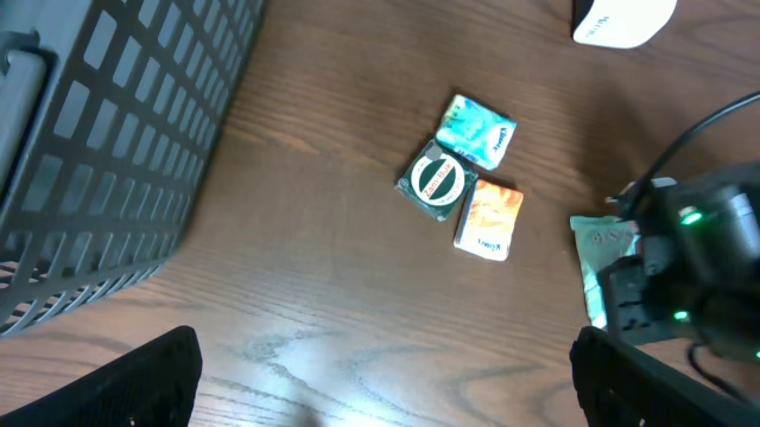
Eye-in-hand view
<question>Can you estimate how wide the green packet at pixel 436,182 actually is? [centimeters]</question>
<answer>6.4 cm</answer>
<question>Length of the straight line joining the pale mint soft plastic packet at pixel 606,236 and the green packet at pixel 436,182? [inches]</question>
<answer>7.8 in</answer>
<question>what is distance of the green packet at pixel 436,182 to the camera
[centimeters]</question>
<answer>40.0 cm</answer>
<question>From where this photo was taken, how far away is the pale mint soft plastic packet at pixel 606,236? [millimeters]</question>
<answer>418 mm</answer>
